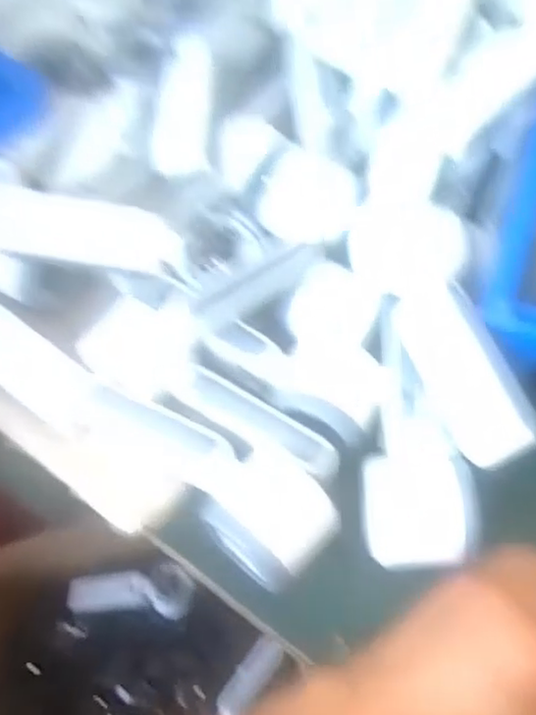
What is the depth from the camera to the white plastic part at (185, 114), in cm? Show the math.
Edges: (186, 33), (177, 177)
Actual size across the view ≈ 10.6 cm
Size in pixels = √((186 − 177)² + (177 − 33)²) = 144 px
Focal length ≈ 670 px
Depth = focal length × actual size ÷ size in pixels = 670 × 10.6 ÷ 144 = 49.3 cm
